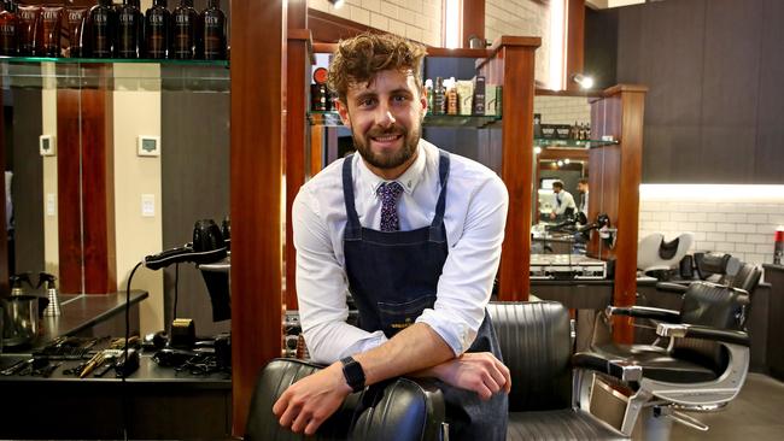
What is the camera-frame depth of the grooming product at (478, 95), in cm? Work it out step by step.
Edge pixels: (479, 75), (479, 115)
Real size across the view ≈ 19.3 cm
Size in the image = 115 - 75 = 40 px
Focal length ≈ 590 px
Distance = focal length * real size / size in the image = 590 * 19.3 / 40 = 284.7 cm
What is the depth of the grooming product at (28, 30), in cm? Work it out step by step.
Edge pixels: (30, 6), (30, 56)
Real size across the view ≈ 16.7 cm
Size in the image = 56 - 6 = 50 px
Distance = focal length * real size / size in the image = 590 * 16.7 / 50 = 197.1 cm
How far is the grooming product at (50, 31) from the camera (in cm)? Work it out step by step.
Edge pixels: (51, 6), (48, 56)
Real size across the view ≈ 16.6 cm
Size in the image = sqrt((51 - 48)^2 + (56 - 6)^2) = 50 px
Distance = focal length * real size / size in the image = 590 * 16.6 / 50 = 195.9 cm
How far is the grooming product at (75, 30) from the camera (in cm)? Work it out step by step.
Edge pixels: (77, 8), (76, 57)
Real size across the view ≈ 16.1 cm
Size in the image = sqrt((77 - 76)^2 + (57 - 8)^2) = 49 px
Distance = focal length * real size / size in the image = 590 * 16.1 / 49 = 193.9 cm
